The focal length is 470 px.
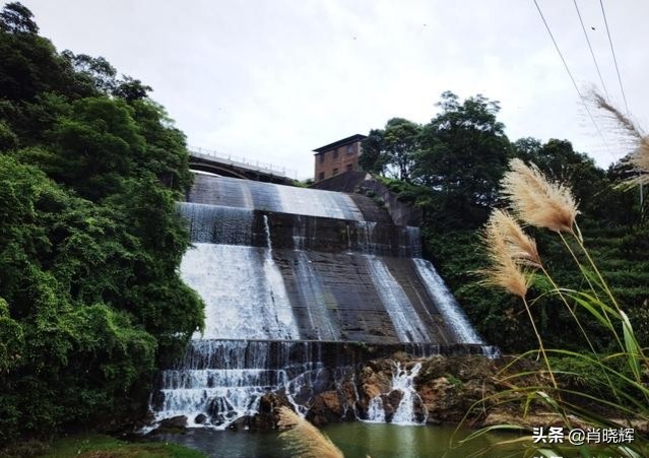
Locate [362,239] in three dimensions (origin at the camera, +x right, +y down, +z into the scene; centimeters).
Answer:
(137, 37, 1725)

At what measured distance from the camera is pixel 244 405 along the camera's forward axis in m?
9.17

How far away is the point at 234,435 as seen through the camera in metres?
7.89

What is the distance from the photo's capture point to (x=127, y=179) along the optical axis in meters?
11.6

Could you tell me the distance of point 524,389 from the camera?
175 centimetres

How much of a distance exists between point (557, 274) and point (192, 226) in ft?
37.3

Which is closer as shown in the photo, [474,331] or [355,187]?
[474,331]

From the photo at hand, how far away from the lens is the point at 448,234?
17.8 m

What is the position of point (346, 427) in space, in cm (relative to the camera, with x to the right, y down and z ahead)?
(41, 363, 867)

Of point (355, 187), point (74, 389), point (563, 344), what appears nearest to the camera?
point (74, 389)

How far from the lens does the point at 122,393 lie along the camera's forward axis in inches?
315

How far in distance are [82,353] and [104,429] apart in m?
1.51

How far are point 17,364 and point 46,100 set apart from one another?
1043 cm

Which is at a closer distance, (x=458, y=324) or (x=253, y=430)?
(x=253, y=430)

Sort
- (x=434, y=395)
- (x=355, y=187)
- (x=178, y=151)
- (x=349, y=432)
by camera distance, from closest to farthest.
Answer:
1. (x=349, y=432)
2. (x=434, y=395)
3. (x=178, y=151)
4. (x=355, y=187)

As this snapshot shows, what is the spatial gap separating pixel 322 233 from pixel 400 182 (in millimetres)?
7202

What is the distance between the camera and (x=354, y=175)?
25422 mm

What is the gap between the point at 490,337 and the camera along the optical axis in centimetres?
1362

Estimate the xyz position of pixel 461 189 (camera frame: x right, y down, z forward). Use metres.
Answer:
(5.14, -1.49, 17.73)

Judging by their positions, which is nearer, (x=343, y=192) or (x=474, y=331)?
(x=474, y=331)

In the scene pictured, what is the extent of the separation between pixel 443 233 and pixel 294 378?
1002 centimetres

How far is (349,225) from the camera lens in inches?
682

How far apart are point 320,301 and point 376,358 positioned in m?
2.93
